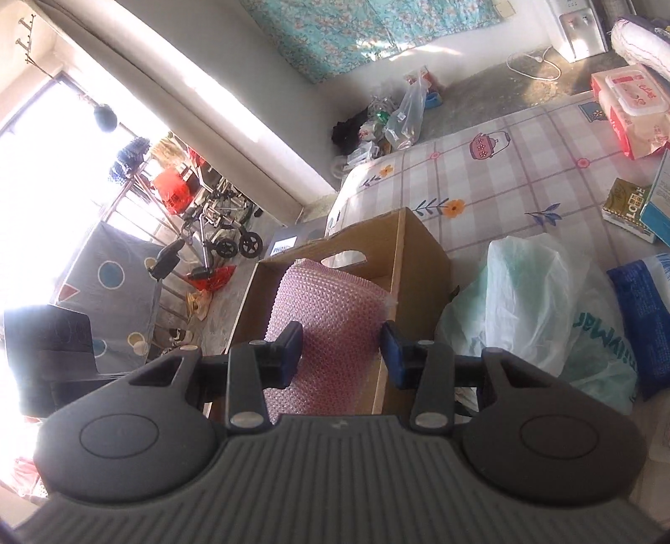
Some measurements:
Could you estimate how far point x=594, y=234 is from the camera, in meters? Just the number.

0.292

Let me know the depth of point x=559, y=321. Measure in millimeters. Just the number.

198

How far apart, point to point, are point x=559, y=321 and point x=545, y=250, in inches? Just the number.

2.7

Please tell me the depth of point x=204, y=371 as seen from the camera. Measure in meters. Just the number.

0.083

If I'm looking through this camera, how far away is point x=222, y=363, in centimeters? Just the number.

8.5

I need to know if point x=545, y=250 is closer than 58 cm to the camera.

yes

